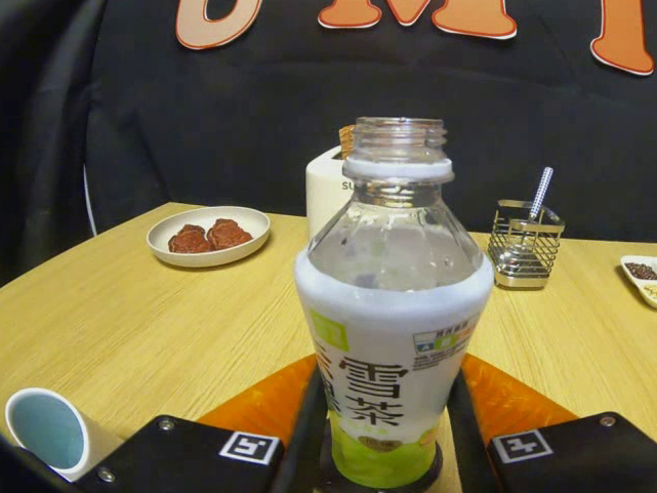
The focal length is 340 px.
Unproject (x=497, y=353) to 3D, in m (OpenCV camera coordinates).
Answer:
(0.136, 0.106, 0.243)

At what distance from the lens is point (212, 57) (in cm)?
60.7

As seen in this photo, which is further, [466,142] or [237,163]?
[237,163]

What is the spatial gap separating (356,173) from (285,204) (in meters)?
0.626

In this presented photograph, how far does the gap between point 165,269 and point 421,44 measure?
0.586m

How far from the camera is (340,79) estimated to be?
53.4 centimetres

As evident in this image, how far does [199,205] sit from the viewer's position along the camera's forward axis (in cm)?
80.4

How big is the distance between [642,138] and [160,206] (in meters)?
1.115

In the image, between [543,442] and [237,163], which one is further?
[237,163]

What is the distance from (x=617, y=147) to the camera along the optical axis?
40.9 cm

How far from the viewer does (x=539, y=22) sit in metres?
0.359

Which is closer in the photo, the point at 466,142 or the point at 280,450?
the point at 280,450

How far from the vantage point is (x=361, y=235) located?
9.0 cm

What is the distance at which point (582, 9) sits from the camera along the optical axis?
31.0 cm

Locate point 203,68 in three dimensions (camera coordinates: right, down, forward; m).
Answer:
(-0.308, -0.448, 0.628)

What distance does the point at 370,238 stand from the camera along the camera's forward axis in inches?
3.48

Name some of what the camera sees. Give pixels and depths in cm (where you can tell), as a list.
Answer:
- wooden table (134, 329): 33.4 cm
- white plate (209, 237): 50.9 cm
- white cup (50, 432)
- wire holder (526, 247)
- dark round coaster (432, 480)
- uncapped clear bottle (391, 329)

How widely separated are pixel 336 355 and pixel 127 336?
33.5 cm
